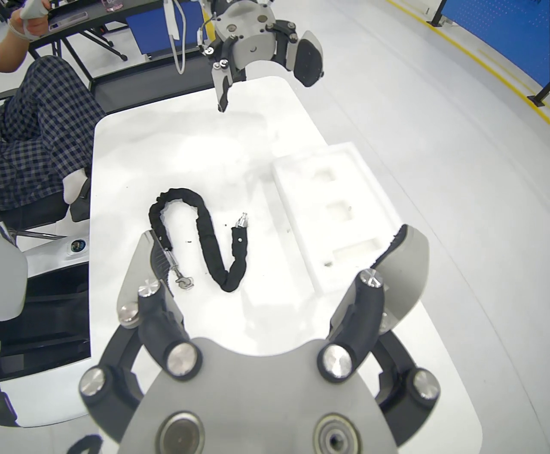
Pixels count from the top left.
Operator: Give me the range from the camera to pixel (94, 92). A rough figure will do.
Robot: Approximately 0.93 metres.
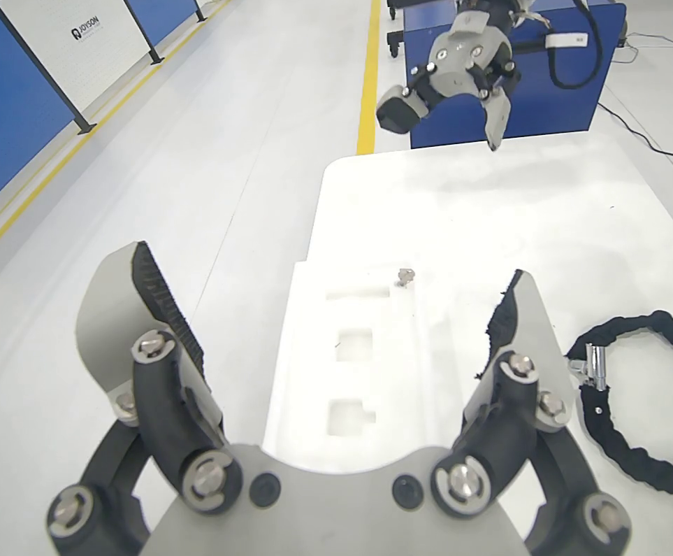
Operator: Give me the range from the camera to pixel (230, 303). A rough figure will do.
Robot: Approximately 1.34 metres.
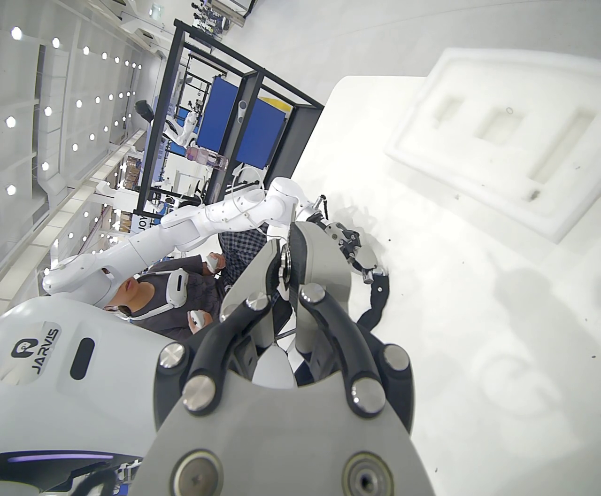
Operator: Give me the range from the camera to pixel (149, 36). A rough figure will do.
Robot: Approximately 4.76 metres.
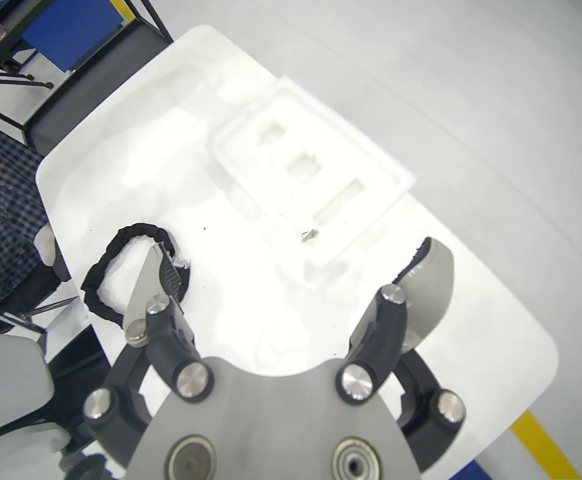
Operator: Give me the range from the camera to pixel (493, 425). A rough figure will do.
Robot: Approximately 0.27 metres.
